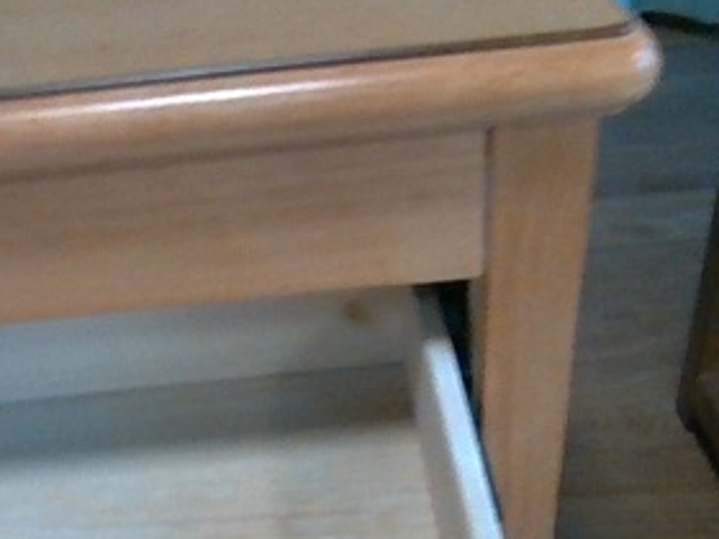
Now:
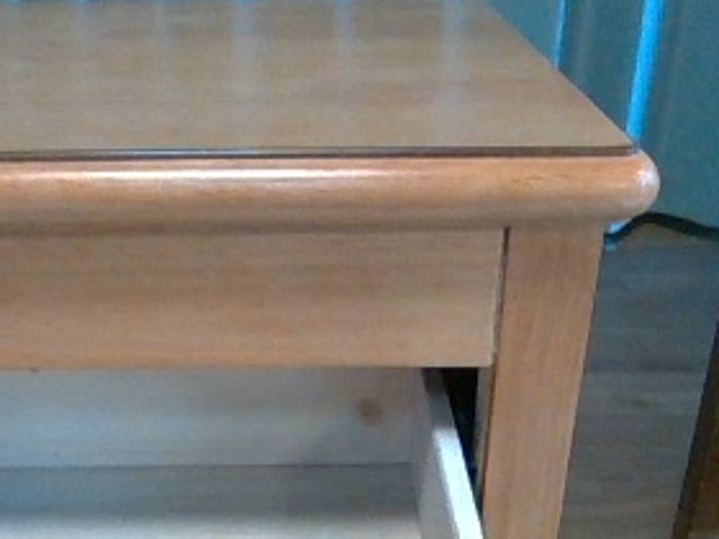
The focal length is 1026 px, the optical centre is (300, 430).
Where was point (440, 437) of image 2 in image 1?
[432, 351]
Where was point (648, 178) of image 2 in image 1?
[646, 60]
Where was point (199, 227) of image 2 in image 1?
[144, 162]
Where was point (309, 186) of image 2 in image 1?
[262, 107]
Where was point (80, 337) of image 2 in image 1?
[32, 289]
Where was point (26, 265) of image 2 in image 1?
out of view
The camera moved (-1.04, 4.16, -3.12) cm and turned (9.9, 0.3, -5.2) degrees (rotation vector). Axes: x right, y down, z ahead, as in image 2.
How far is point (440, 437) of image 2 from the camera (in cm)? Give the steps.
Same point in image 1: (432, 351)
Lens distortion: small
Corrected for the turn = (432, 351) rotated by (-9.9, -0.3, 5.2) degrees = (425, 541)
Shift in y = 541 − 437 = 104 px
Pixels from centre = 541 − 430 = 111 px
Depth = (focal length × move down − pixels from centre × move ahead) / shift = (1026 × 4.16 − 111 × (-3.12)) / 104 = (4268.16 − (-346.32)) / 104 = 4614.48 / 104 = 44.4 cm
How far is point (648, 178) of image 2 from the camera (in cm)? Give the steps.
Same point in image 1: (646, 60)
Lens distortion: small
Corrected for the turn = (646, 60) rotated by (-9.9, -0.3, 5.2) degrees = (648, 281)
Shift in y = 281 − 178 = 103 px
Pixels from centre = 281 − 430 = -149 px
Depth = (focal length × move down − pixels from centre × move ahead) / shift = (1026 × 4.16 − (-149) × (-3.12)) / 103 = (4268.16 − 464.88) / 103 = 3803.28 / 103 = 36.9 cm
